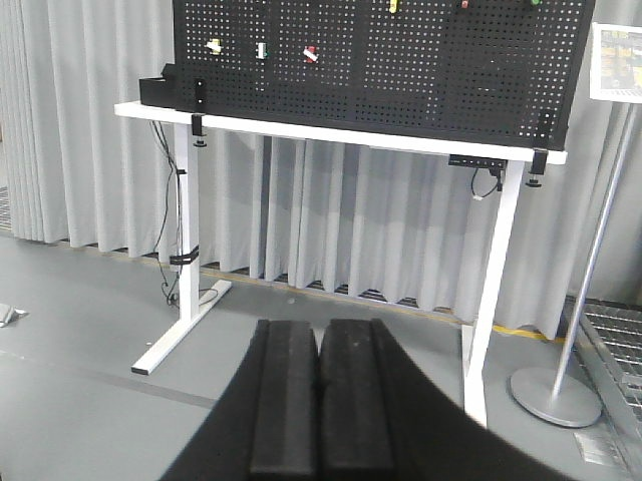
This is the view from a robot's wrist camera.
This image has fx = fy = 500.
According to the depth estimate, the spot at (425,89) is 1.20 m from the camera.
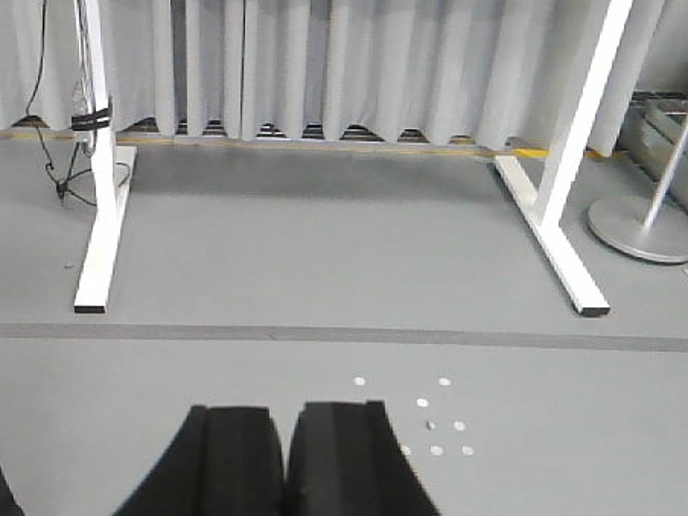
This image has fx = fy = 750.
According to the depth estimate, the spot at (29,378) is 1.31 m from the camera.
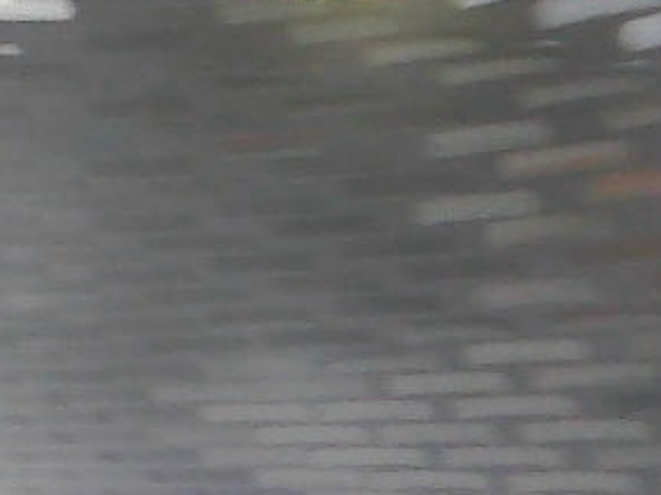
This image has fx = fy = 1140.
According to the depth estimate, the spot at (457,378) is 0.27 m from the camera.
